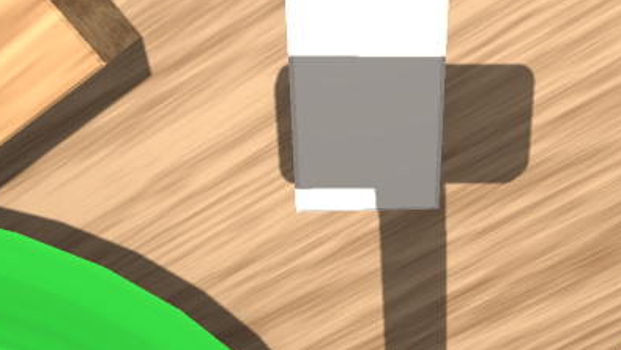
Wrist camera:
The camera sees pixel 16,312 at a depth of 0.17 m.
The straight-line distance between pixel 598,246 and pixel 421,10 is 0.08 m.
The range from the camera to pixel 421,10 is 0.13 m.
